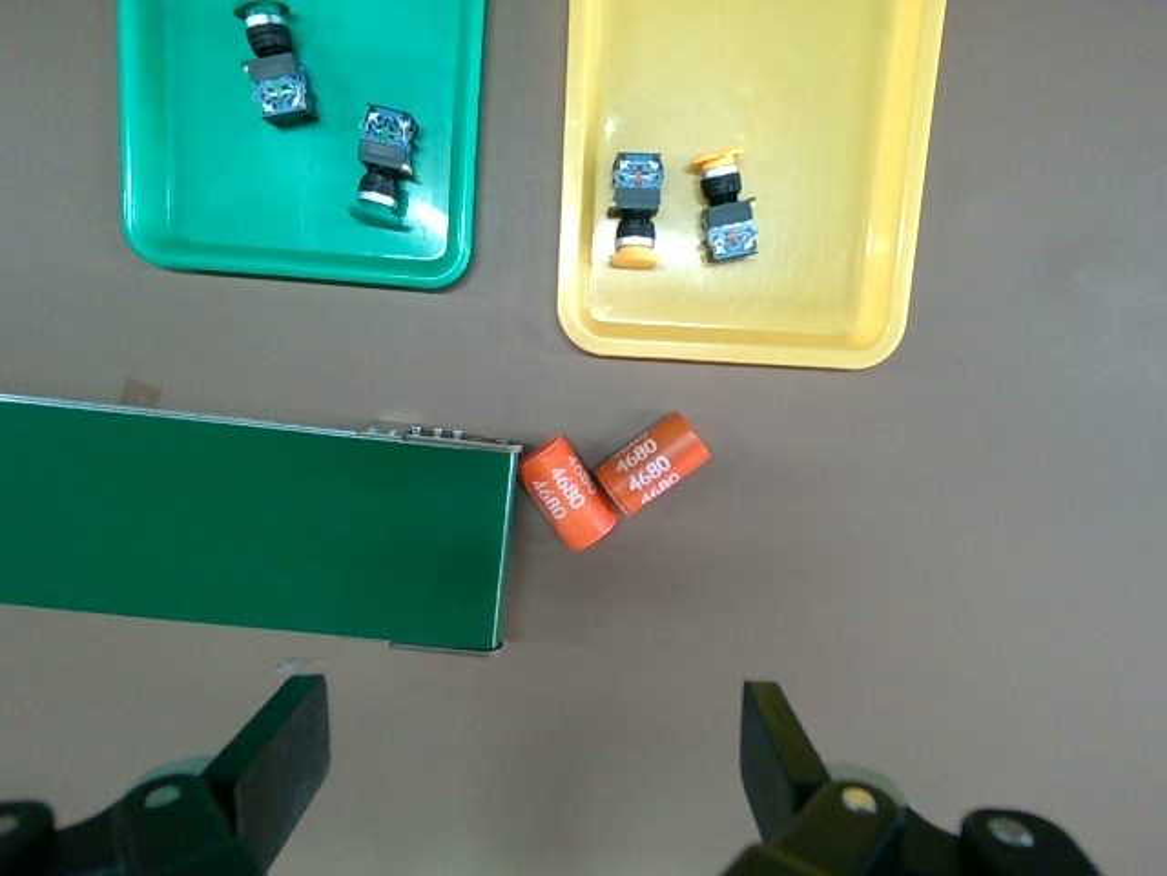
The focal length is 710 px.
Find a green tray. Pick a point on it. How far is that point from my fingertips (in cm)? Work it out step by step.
Where the fingertips would meet: at (541, 698), depth ≈ 16.4 cm
Green tray: at (228, 192), depth ≈ 53.0 cm
Ahead = object depth - fingertip depth = 53.0 - 16.4 = 36.6 cm
Right of the fingertips ≈ -26.1 cm
Down from the fingertips ≈ -24.8 cm
Distance = √(ahead² + right² + down²) = √(36.6² + (-26.1)² + (-24.8)²) = 51.3 cm
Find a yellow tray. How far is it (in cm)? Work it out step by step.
Location: (821, 86)
Edges: (565, 168), (921, 186)
Size in pixels = √((921 - 565)² + (186 - 168)²) = 356 px
True size ≈ 26.4 cm
Distance = focal length · true size / size in pixels = 710 · 26.4 / 356 = 52.7 cm
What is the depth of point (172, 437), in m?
0.489
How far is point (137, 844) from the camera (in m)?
0.096
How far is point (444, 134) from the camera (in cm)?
52.6
